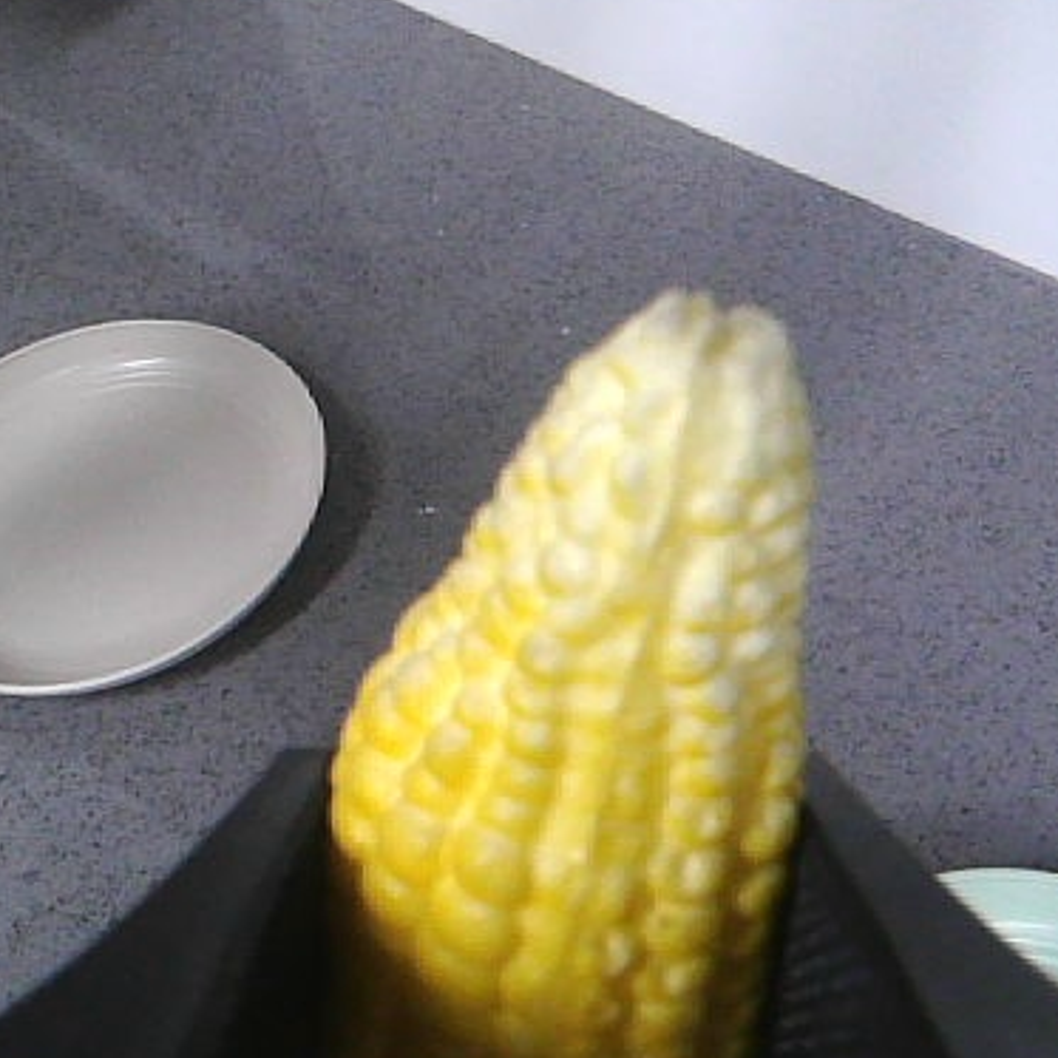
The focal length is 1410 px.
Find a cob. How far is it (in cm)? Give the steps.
Pixel: (565, 775)
Edges: (340, 745), (798, 791)
Size in the image = √((798 − 340)² + (791 − 745)²) = 460 px
Actual size ≈ 3.5 cm
Distance from the camera = focal length × actual size / size in the image = 1410 × 3.5 / 460 = 10.7 cm
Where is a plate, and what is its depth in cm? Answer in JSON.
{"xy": [106, 492], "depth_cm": 64.9}
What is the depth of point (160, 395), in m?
0.682
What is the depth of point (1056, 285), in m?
0.662
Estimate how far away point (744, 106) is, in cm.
72.2
